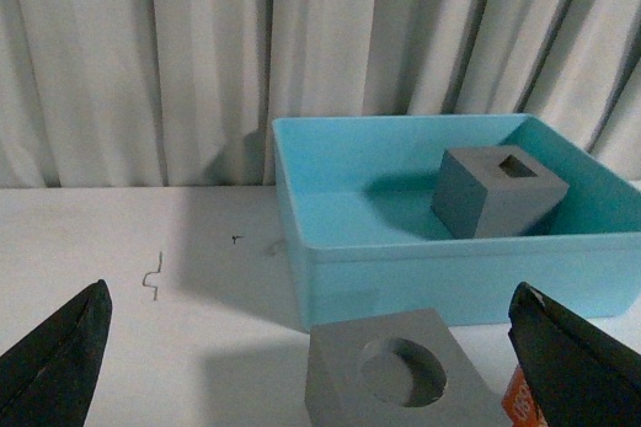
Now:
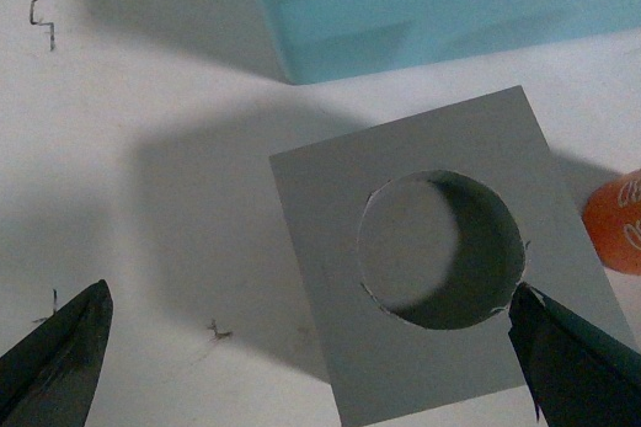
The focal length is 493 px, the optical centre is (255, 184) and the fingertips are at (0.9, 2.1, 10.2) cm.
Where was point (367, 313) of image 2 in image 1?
[371, 401]
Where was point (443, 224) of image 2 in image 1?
[405, 374]
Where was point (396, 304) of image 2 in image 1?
[386, 401]
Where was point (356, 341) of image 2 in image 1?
[365, 414]
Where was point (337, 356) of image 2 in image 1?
[354, 422]
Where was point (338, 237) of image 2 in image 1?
[351, 363]
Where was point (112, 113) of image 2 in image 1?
[190, 338]
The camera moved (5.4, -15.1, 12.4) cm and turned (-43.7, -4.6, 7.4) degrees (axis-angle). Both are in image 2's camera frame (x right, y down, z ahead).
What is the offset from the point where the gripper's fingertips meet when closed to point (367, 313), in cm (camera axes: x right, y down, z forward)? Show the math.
Match in image 1: (371, 401)
Lens distortion: small
With the camera's turn undone = (371, 401) rotated by (43.7, 4.6, -7.4) degrees = (415, -14)
Disparity in y = -14 - 313 = -327 px
Pixels from centre = -14 - 184 = -198 px
Depth = (focal length * move down - pixels from centre * move ahead) / disparity = (493 * (-15.1) - (-198) * 12.4) / (-327) = (-7444.3 - (-2455.2)) / (-327) = -4989.1 / (-327) = 15.3 cm
Right of the camera = (x - centre x) * depth / focal length = (367 - 255) * 15.3 / 493 = 3.5 cm
Down from the camera = (y - centre y) * depth / focal length = (313 - 184) * 15.3 / 493 = 4.0 cm
From the fingertips = (right, down, depth) - fingertips = (3.5, 4.0, 15.3) - (0.9, 2.1, 10.2) = (2.6, 1.9, 5.1) cm
If I closed now, would that point be between the fingertips? no
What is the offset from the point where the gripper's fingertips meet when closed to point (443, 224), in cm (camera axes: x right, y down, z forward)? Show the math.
Match in image 1: (405, 374)
Lens distortion: small
With the camera's turn undone = (405, 374) rotated by (43.7, 4.6, -7.4) degrees = (454, -47)
Disparity in y = -47 - 224 = -271 px
Pixels from centre = -47 - 184 = -231 px
Depth = (focal length * move down - pixels from centre * move ahead) / disparity = (493 * (-15.1) - (-231) * 12.4) / (-271) = (-7444.3 - (-2864.4)) / (-271) = -4579.9 / (-271) = 16.9 cm
Right of the camera = (x - centre x) * depth / focal length = (443 - 255) * 16.9 / 493 = 6.4 cm
Down from the camera = (y - centre y) * depth / focal length = (224 - 184) * 16.9 / 493 = 1.4 cm
From the fingertips = (right, down, depth) - fingertips = (6.4, 1.4, 16.9) - (0.9, 2.1, 10.2) = (5.5, -0.7, 6.7) cm
If I closed now, would that point be between the fingertips? no
